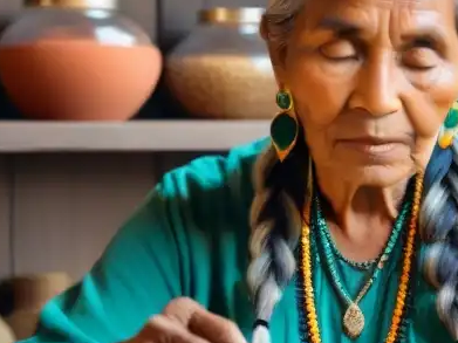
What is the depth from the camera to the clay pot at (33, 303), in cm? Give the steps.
Edges: (66, 273), (15, 338)
Actual size parallel to the image plane ≈ 14.4 cm
Apparent size = √((66 − 15)² + (338 − 273)²) = 83 px
Focal length ≈ 1550 px
Distance from the camera = focal length × actual size ÷ apparent size = 1550 × 14.4 ÷ 83 = 268.9 cm
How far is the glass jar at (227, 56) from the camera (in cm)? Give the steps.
Edges: (164, 74), (274, 74)
Actual size parallel to the image plane ≈ 18.6 cm
Apparent size = 274 − 164 = 110 px
Distance from the camera = focal length × actual size ÷ apparent size = 1550 × 18.6 ÷ 110 = 262.1 cm
